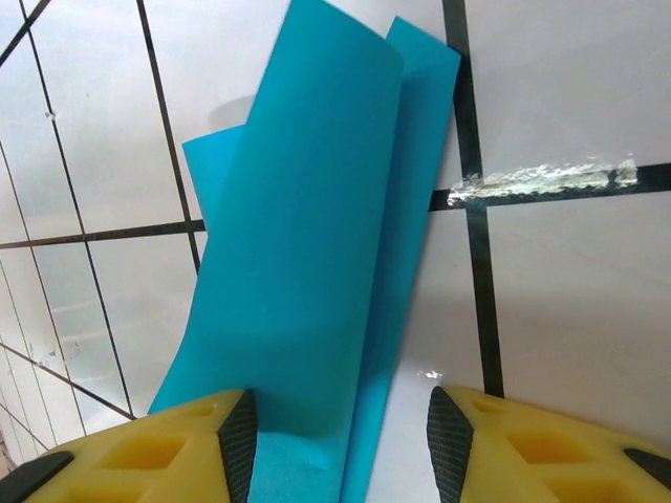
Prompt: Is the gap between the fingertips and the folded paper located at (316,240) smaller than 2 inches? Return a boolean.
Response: true

